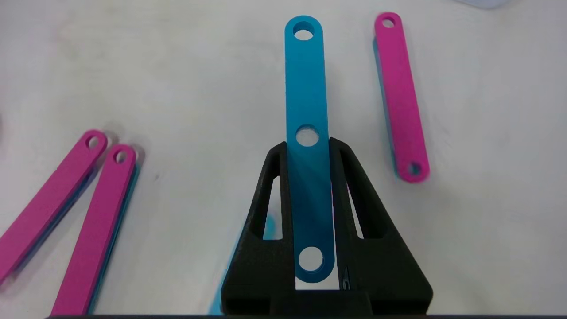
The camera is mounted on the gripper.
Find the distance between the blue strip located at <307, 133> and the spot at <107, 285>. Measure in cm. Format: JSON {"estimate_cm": 16.4}
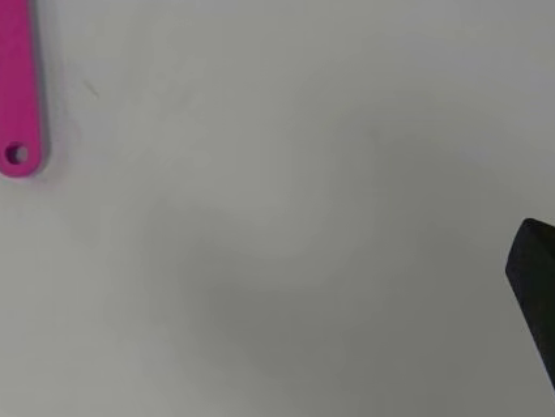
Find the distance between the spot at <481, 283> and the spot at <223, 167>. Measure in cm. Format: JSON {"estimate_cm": 11.1}
